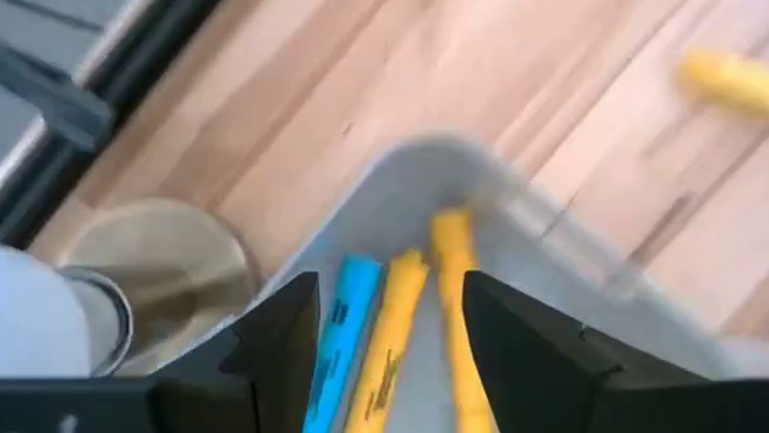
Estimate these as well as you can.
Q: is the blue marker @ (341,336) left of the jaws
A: Yep.
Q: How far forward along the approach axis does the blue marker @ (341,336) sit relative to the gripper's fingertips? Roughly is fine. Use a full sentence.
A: The along-axis distance from the fingertips to the blue marker @ (341,336) works out to 8 cm.
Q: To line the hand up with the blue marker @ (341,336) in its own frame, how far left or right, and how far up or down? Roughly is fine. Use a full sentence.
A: To center the blue marker @ (341,336) on the tool axis, the gripper moves 2 cm to the left and 7 cm down.
